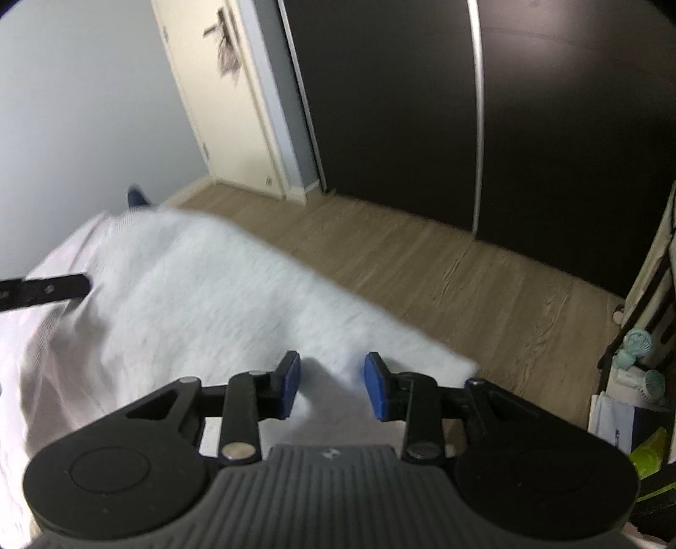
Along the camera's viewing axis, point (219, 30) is 1094 mm out.
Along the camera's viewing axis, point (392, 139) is 1102 mm out.
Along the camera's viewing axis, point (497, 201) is 961 mm out.
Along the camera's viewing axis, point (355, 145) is 1240 mm out.
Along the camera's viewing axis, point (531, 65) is 588 mm out.
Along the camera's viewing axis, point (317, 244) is 1293 mm out.
